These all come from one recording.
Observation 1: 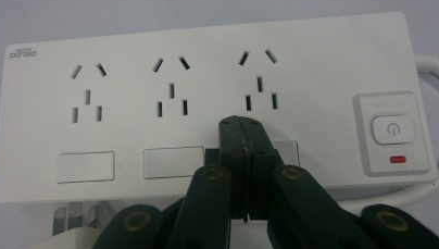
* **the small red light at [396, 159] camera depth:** 4.2 in.
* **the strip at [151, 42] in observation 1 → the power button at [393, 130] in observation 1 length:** 4.9 in.
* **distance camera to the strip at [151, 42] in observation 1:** 4.9 in.
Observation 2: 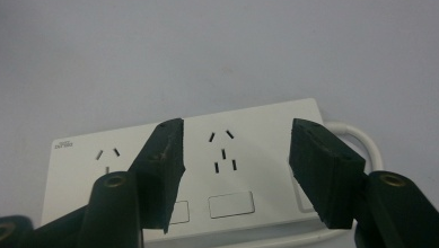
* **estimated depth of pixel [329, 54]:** 9.0 in.
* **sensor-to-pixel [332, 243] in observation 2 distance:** 6.8 in.
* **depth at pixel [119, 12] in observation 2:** 10.8 in.
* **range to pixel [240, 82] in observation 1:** 4.6 in.
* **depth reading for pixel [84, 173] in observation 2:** 7.2 in.
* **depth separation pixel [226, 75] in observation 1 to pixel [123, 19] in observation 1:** 1.4 in.
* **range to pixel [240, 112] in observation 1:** 4.5 in.
